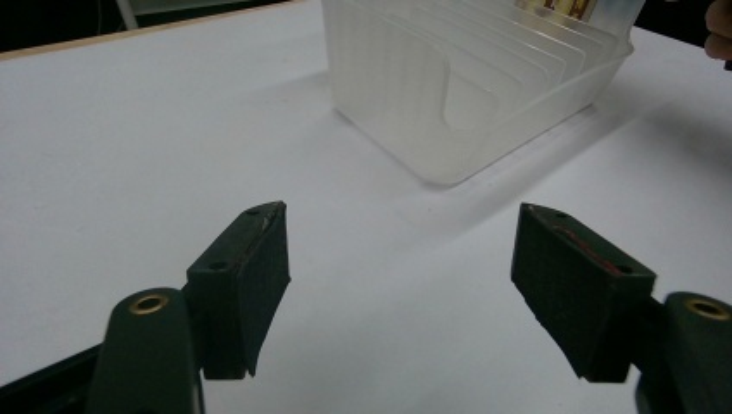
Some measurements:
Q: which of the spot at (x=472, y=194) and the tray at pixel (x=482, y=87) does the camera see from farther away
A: The tray at pixel (x=482, y=87) is farther.
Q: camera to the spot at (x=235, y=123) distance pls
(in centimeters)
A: Close to 28.2 cm.
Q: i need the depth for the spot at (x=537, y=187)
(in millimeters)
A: Looks like 257 mm.
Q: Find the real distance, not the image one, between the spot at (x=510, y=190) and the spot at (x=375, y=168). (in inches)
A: Looks like 3.6 in.
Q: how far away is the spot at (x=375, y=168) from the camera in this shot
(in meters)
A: Roughly 0.258 m from the viewpoint.
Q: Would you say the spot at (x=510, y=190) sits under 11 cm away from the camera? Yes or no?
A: no
